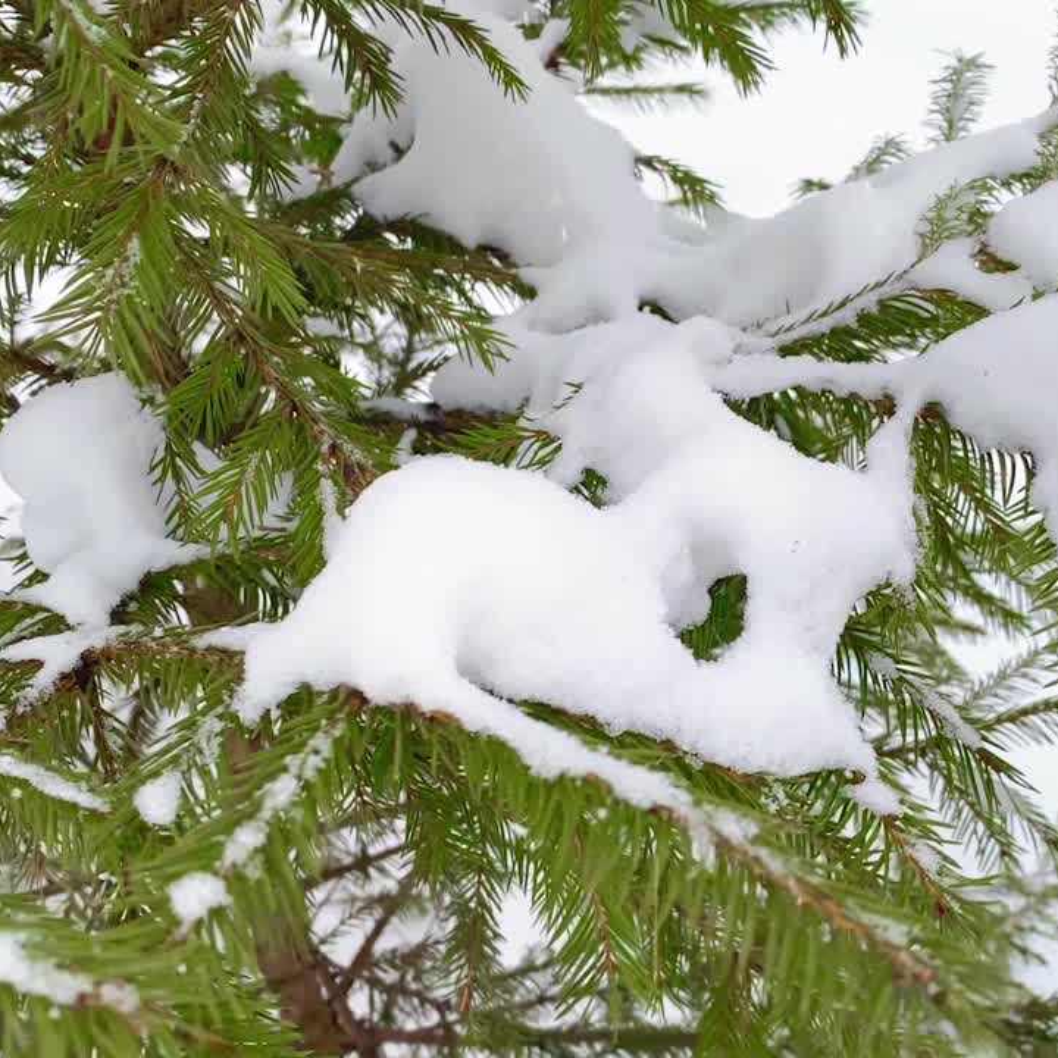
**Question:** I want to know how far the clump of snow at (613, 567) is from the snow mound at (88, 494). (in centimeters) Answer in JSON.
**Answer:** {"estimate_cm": 21.4}

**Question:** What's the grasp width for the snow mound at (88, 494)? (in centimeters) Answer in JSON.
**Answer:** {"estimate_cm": 4.7}

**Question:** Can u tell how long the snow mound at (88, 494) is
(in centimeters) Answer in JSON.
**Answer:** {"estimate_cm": 8.3}

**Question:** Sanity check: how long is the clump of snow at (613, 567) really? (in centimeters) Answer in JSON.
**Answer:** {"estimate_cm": 16.4}

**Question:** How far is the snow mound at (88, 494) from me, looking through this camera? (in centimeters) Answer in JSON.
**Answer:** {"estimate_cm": 40.9}

